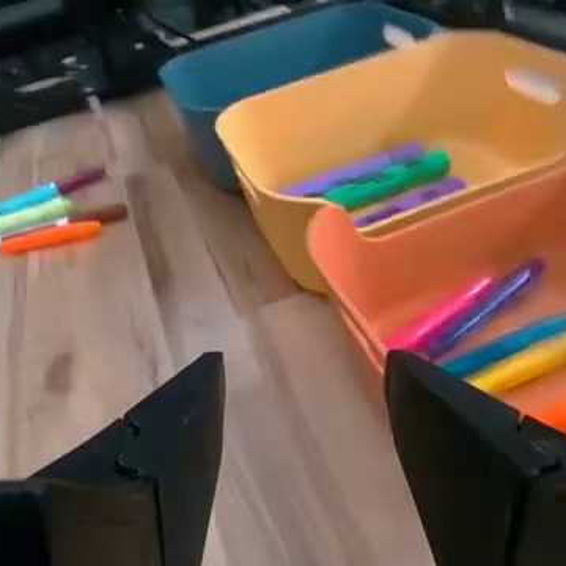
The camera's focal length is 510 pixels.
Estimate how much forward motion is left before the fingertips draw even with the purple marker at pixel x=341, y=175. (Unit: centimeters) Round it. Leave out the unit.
27
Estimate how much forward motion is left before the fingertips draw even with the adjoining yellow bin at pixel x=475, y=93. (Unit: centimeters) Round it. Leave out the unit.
29
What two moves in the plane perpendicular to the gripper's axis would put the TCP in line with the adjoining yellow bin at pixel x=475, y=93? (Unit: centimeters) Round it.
right by 15 and up by 6
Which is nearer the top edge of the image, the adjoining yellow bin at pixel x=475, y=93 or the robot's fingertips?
the adjoining yellow bin at pixel x=475, y=93
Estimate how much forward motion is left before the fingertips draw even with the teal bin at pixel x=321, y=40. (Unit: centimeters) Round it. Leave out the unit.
40
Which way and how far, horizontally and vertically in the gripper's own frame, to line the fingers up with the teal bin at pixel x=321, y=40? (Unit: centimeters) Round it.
right by 5 and up by 10
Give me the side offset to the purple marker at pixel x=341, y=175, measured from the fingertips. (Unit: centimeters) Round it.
right by 5
